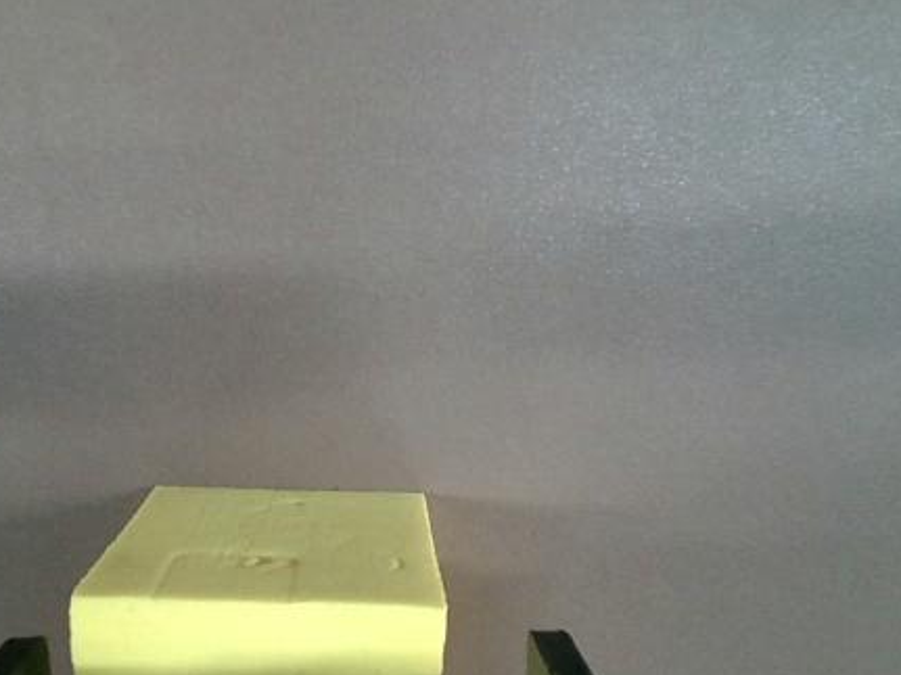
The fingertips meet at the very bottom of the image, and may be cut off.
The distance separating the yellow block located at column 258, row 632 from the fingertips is 4.0 cm.
